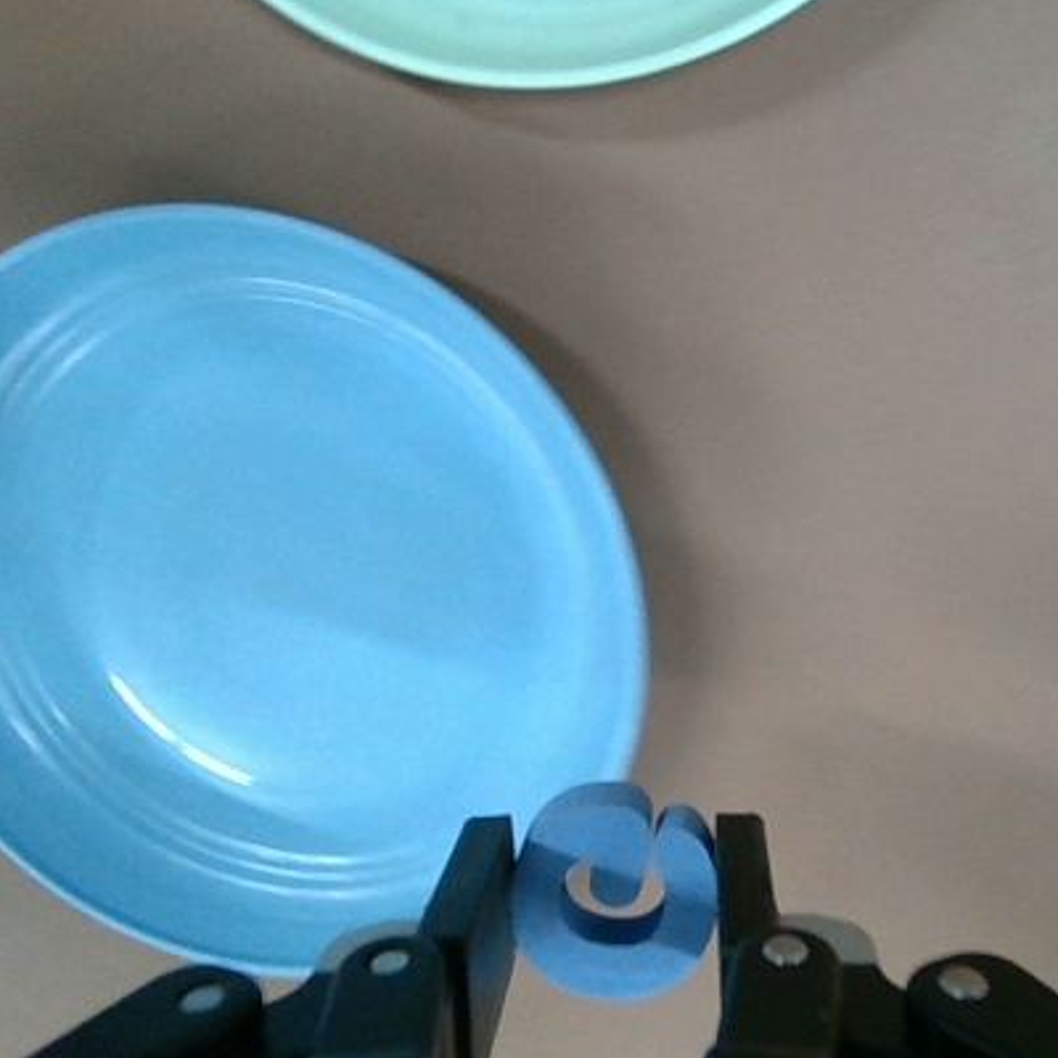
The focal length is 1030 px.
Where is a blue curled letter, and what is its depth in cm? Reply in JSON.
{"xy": [607, 953], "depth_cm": 14.8}
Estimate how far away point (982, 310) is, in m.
0.243
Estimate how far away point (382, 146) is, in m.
0.249
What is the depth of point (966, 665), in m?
0.266
